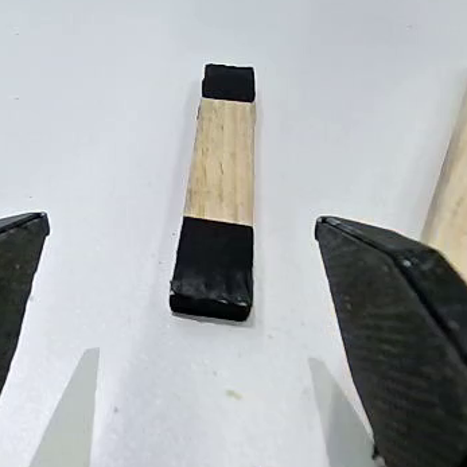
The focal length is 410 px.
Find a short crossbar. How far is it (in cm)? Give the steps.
Location: (221, 194)
Opposite edges: (187, 188), (253, 196)
Span in the image = √((253 − 187)² + (196 − 188)²) = 66 px
Actual span ≈ 2.6 cm
Depth = focal length × actual span ÷ span in the image = 410 × 2.6 ÷ 66 = 16.2 cm
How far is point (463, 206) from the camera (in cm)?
14.9
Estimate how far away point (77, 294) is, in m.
0.14
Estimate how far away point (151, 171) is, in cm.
18.2
